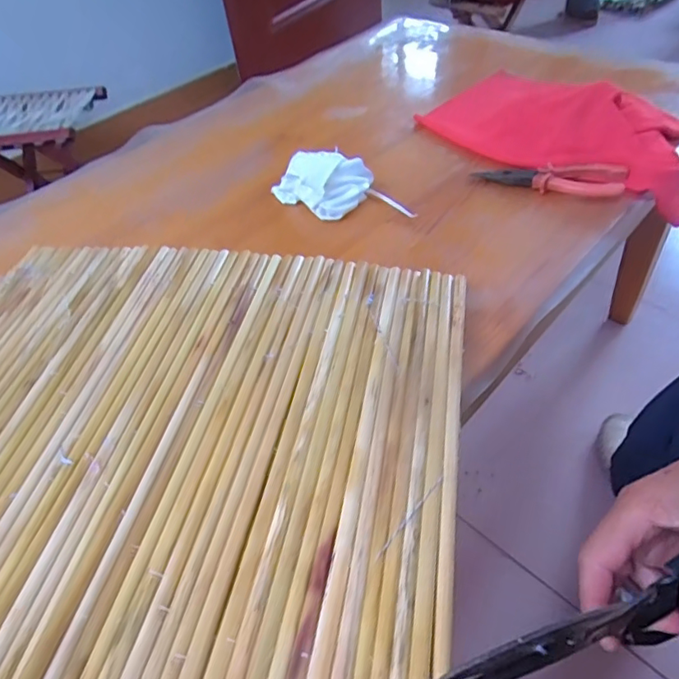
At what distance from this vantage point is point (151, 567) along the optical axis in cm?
31.7

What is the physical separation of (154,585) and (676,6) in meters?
2.079

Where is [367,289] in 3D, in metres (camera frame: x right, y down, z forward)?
(0.025, -0.043, 0.470)

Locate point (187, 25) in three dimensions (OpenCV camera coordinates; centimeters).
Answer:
(-46.8, -96.6, 165.7)

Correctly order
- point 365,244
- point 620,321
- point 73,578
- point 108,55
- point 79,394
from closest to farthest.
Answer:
1. point 73,578
2. point 79,394
3. point 365,244
4. point 620,321
5. point 108,55

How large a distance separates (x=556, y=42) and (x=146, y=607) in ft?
6.221

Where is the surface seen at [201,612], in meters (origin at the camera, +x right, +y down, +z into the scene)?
(-0.076, 0.152, 0.300)

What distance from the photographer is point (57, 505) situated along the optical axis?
348mm

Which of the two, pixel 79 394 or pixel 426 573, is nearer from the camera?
pixel 426 573

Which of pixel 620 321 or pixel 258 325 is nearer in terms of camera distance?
pixel 258 325

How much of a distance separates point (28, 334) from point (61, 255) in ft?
0.349

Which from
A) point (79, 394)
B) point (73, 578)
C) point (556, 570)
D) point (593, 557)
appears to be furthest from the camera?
point (556, 570)

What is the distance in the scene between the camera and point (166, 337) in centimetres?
44.8

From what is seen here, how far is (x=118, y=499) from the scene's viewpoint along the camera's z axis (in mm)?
348

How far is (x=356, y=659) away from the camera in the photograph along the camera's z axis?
0.277 meters

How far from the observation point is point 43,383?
1.387 ft

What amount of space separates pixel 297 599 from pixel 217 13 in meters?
1.648

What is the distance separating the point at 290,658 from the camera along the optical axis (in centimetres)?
27.9

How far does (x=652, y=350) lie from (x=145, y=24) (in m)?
1.750

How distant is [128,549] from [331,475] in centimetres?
13.0

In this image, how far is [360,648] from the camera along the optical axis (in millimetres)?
279

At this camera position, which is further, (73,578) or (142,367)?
(142,367)

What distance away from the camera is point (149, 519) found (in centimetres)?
33.8
